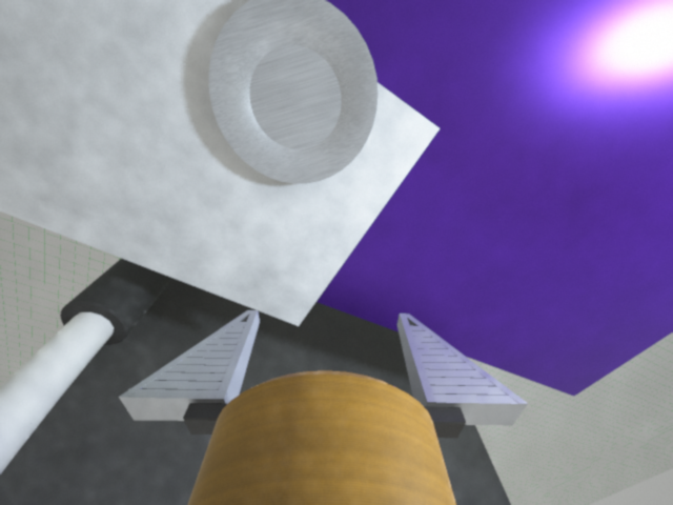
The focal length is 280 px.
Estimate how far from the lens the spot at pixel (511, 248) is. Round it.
Around 39cm.
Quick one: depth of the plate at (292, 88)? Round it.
Around 28cm.
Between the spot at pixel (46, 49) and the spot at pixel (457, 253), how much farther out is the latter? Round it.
Around 14cm.
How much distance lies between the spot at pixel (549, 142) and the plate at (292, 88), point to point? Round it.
Around 30cm.
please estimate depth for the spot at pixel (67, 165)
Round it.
Around 31cm.
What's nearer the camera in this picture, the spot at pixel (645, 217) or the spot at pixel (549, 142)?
The spot at pixel (549, 142).
